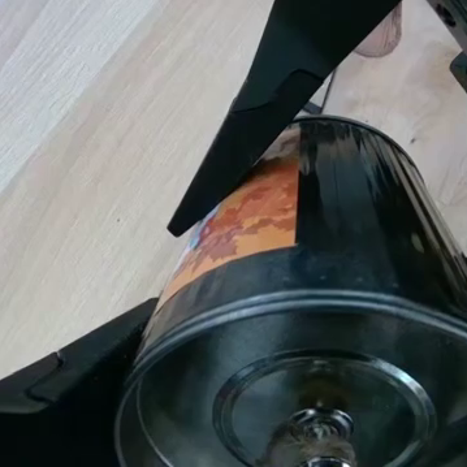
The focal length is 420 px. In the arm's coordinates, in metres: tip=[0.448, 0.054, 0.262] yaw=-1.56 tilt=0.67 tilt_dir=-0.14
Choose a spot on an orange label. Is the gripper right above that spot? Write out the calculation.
Orange label: pixel (241, 221)
Going straight down, the gripper lands at: (310, 311)
Gap right in the picture ≈ -0.019 m
Gap up in the picture ≈ 0.017 m
Picture right, in the arm's axes = (cos(yaw), sin(yaw)) = (cos(-1.56), sin(-1.56)) = (0.011, -1.000)
Picture up, in the arm's axes = (-sin(yaw), cos(yaw)) = (1.000, 0.011)
Move = gap right * picture right + gap up * picture up = -0.019 * (0.011, -1.000) + 0.017 * (1.000, 0.011) = (0.017, 0.019) m
New position = tip + move = (0.448, 0.054) + (0.017, 0.019) = (0.465, 0.073) m
Distance to move = sqrt(0.017^2 + 0.019^2) = 0.025 m
Lined up (within 0.02 m)? 0.025 >= 0.02, so no
